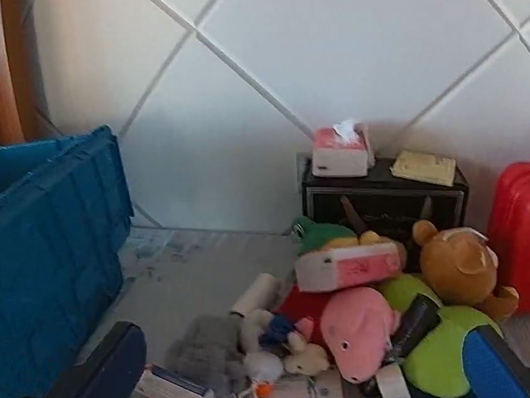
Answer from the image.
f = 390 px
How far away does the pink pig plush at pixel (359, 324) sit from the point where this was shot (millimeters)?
426 millimeters
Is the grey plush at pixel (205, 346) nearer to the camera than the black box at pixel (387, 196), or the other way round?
the grey plush
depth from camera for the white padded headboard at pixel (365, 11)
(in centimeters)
58 centimeters
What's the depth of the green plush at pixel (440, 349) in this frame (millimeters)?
410 millimeters
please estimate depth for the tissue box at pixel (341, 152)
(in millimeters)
587 millimeters
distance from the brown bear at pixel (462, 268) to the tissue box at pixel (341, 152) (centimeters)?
26 centimeters
